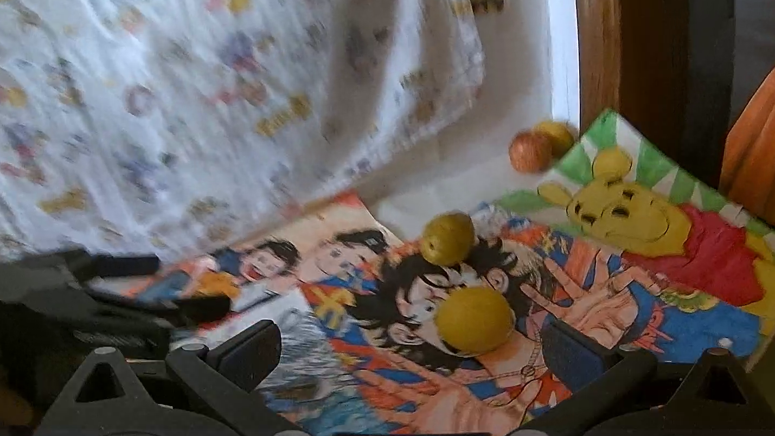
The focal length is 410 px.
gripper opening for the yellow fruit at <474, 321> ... 65 mm
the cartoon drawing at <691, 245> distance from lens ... 389 mm
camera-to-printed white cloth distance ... 362 mm
